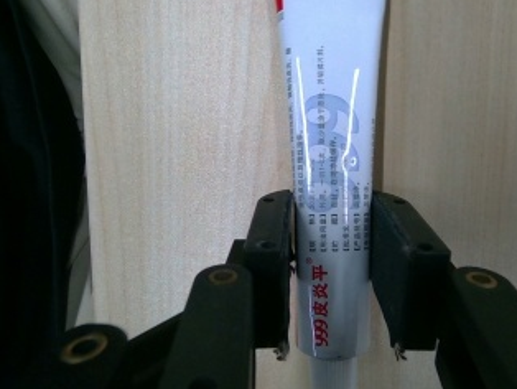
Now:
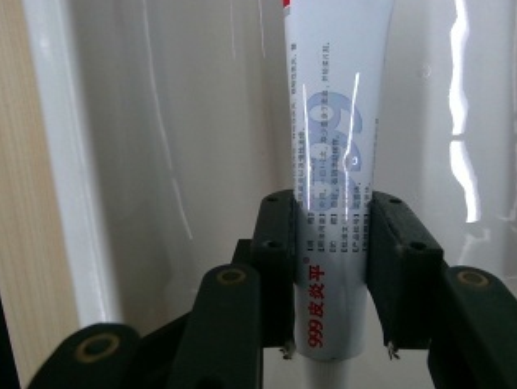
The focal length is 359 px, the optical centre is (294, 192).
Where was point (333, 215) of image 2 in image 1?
moved
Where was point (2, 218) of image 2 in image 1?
[118, 175]
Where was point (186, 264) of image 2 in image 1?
hidden
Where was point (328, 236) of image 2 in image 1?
moved
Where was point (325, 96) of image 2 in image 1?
moved
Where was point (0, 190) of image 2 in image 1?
[123, 128]
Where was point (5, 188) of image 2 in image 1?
[132, 126]
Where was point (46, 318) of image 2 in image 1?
hidden
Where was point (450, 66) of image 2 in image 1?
out of view
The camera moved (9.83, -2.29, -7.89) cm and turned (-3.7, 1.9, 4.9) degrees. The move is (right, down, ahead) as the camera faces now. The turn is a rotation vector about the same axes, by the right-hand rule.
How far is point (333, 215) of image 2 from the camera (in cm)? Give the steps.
Same point in image 1: it moved, so can't triangulate
Depth ~ 9.0 cm
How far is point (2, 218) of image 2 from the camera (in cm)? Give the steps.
Same point in image 1: (118, 175)
Lens distortion: small
With the camera's turn undone = (118, 175) rotated by (3.7, -1.9, -4.9) degrees = (100, 167)
Shift in x = 100 - 2 = 98 px
Pixels from centre = 100 - 294 = -194 px
Depth = (focal length * move right - pixels from centre * move ahead) / shift = (359 * 9.83 - (-194) * (-7.89)) / 98 = (3528.97 - 1530.66) / 98 = 1998.31 / 98 = 20.4 cm
